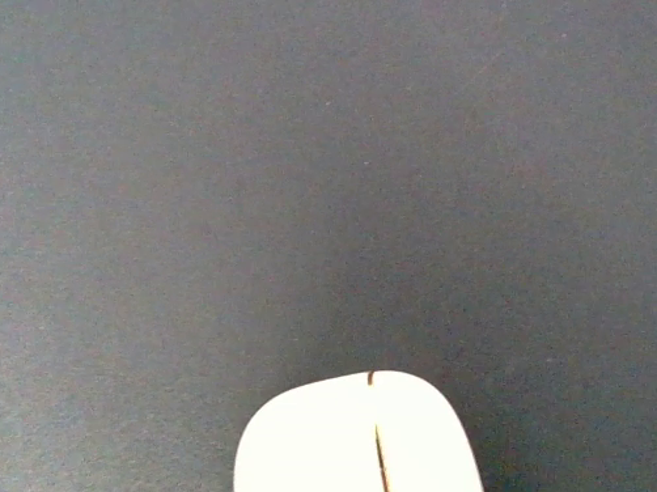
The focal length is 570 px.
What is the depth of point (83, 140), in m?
0.15
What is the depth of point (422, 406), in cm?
10.4
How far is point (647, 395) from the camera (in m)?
0.11
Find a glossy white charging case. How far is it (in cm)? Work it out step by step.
Location: (364, 448)
Edges: (237, 452), (473, 452)
Apparent size = 473 - 237 = 236 px
True size ~ 4.4 cm
Distance = focal length * true size / apparent size = 570 * 4.4 / 236 = 10.6 cm
